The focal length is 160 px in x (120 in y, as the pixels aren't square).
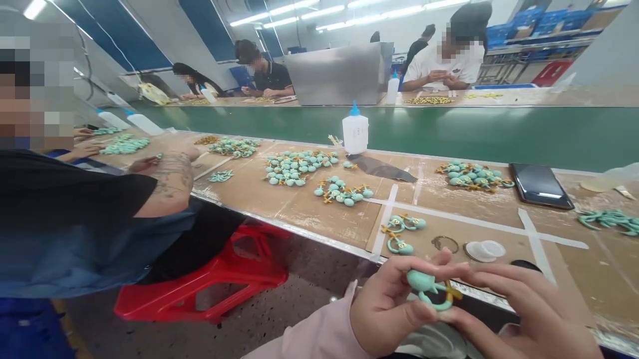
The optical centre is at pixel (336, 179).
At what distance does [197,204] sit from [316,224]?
41.0cm

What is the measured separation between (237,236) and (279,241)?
0.855 ft

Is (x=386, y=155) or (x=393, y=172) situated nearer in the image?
(x=393, y=172)

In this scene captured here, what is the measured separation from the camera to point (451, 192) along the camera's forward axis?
389 mm

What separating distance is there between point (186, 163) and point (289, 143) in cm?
36.4

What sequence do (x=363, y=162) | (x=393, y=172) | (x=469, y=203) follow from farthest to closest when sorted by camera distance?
(x=363, y=162) → (x=393, y=172) → (x=469, y=203)

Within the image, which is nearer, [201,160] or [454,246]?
[454,246]

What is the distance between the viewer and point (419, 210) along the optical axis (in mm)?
352

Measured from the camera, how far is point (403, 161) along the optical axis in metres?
0.499

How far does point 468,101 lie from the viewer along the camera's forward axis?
85.8cm

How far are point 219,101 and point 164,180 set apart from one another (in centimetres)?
212.1

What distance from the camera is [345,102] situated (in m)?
1.061

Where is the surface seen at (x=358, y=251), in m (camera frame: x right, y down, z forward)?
(0.042, 0.183, 0.303)

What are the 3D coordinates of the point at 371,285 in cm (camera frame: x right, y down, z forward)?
(3.9, 15.3, 17.2)

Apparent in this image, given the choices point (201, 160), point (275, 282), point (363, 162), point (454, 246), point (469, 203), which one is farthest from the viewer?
point (275, 282)

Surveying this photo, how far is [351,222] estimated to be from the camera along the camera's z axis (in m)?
0.353

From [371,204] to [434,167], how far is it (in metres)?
0.254

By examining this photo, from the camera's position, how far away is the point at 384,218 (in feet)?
1.137

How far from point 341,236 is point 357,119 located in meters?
0.422

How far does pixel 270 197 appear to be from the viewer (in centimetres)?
44.8

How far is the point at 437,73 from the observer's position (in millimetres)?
973

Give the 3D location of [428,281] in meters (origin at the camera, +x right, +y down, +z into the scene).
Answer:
(0.087, 0.128, 0.148)

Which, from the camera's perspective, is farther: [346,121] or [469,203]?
[346,121]
